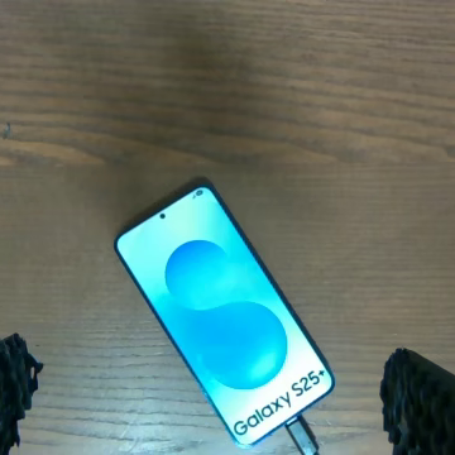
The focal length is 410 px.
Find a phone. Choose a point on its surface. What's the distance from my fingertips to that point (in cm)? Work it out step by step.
Where the fingertips would meet: at (204, 373), depth ≈ 9.5 cm
Phone: at (243, 341), depth ≈ 25.9 cm
Ahead = object depth - fingertip depth = 25.9 - 9.5 = 16.4 cm
Right of the fingertips ≈ 2.3 cm
Down from the fingertips ≈ 3.8 cm
Distance = sqrt(ahead^2 + right^2 + down^2) = sqrt(16.4^2 + 2.3^2 + 3.8^2) = 17.0 cm
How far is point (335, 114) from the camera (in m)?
0.29
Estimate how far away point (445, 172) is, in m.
0.29
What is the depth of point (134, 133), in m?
0.28
